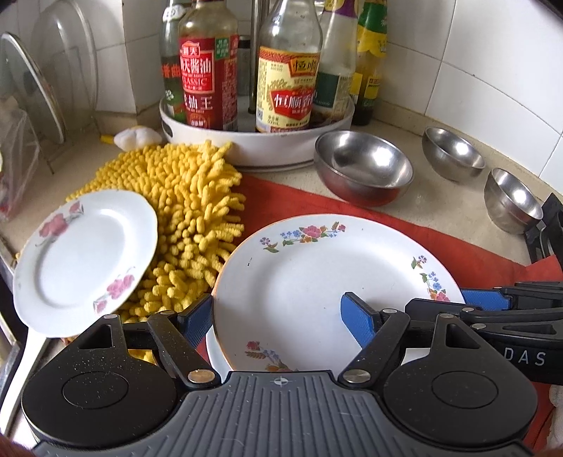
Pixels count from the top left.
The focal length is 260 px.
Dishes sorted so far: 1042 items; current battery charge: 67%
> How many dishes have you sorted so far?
1042 items
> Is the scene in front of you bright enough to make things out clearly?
Yes, the scene is brightly and evenly lit, so objects are easy to make out.
> please estimate depth for point column 474, row 207
314 mm
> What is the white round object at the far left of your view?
A plate with pink flowers
> Is the large white floral plate at pixel column 306, row 281 further away from the camera than the white round tray at pixel column 260, row 144?
nope
> How far away does the yellow chenille mat at pixel column 183, row 210 sit from the point where this was shot?
238 mm
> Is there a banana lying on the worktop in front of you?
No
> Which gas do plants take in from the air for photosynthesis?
Carbon dioxide
> Determine the distance from the large white floral plate at pixel column 306, row 281 to the yellow chenille mat at pixel column 183, row 210.
140 mm
